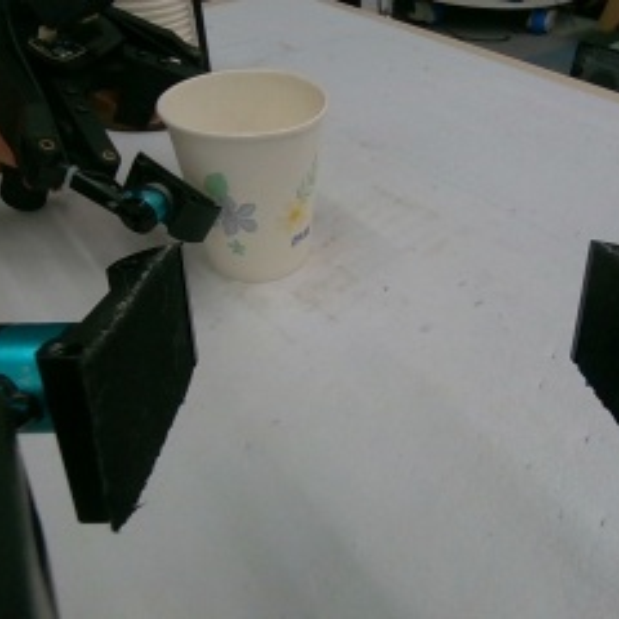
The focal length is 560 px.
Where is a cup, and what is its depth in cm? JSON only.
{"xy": [238, 114], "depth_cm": 26.9}
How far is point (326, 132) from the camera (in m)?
0.400
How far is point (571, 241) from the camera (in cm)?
30.4
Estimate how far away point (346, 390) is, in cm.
22.6
